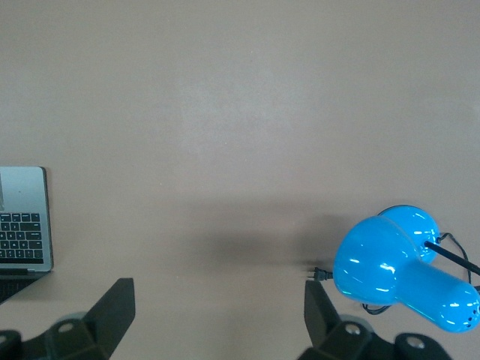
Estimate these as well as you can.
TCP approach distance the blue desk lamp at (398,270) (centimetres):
15.0
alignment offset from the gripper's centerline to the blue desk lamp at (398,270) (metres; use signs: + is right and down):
(+0.187, +0.058)
